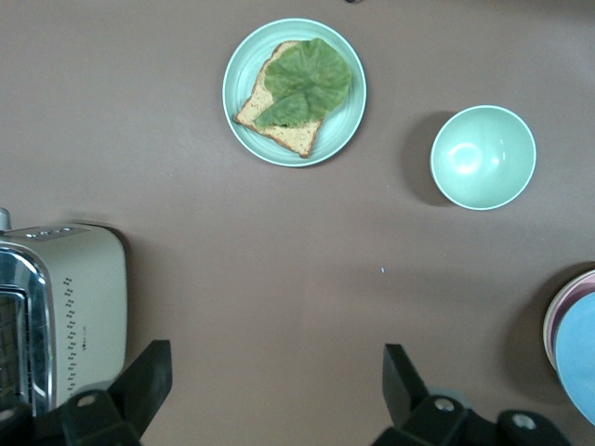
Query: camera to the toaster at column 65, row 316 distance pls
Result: 16.3 inches
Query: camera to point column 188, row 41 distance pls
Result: 20.4 inches
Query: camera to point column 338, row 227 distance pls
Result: 21.3 inches
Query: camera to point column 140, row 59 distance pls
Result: 20.7 inches
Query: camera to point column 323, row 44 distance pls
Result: 19.1 inches
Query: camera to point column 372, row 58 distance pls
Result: 20.1 inches
